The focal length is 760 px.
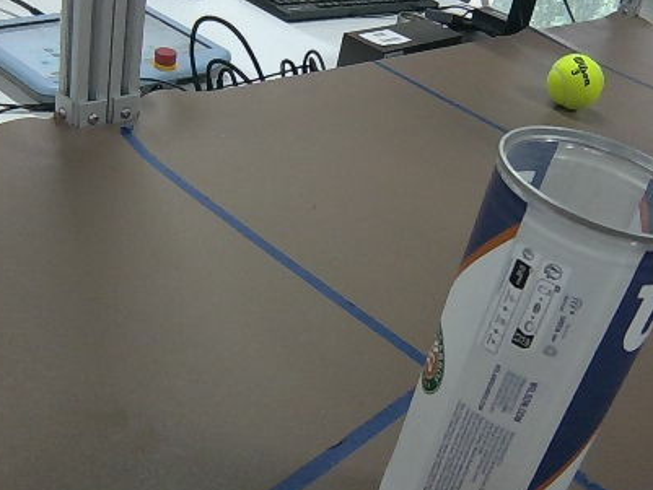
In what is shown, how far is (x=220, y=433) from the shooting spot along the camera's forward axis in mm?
413

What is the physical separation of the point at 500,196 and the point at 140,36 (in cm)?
46.6

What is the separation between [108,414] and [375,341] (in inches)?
6.91

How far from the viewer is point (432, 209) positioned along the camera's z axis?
26.07 inches

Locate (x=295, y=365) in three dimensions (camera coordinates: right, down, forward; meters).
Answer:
(-0.019, 0.073, 0.466)

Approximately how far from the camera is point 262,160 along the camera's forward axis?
0.672 m

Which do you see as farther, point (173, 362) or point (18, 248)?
point (18, 248)

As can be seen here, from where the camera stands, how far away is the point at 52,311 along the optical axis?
1.519 feet

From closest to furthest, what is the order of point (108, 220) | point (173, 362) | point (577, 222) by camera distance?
point (577, 222) → point (173, 362) → point (108, 220)

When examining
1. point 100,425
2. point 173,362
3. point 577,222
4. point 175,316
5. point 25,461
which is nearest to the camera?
point 577,222

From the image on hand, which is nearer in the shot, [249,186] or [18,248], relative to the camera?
[18,248]

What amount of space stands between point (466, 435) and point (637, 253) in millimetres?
101

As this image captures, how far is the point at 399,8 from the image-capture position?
60.50 inches

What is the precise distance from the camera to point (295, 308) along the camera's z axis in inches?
20.16

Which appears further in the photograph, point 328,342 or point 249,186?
point 249,186

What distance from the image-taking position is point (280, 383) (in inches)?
17.82

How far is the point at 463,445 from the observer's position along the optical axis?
0.298 metres

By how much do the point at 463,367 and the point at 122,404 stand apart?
0.209 metres

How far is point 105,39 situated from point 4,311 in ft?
0.873

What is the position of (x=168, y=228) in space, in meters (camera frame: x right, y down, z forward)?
(-0.116, -0.012, 0.559)

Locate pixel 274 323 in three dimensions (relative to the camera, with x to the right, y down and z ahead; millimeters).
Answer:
(-34, 51, 495)

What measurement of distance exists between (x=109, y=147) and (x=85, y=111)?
3.9 cm

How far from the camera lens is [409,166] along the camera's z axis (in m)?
0.723
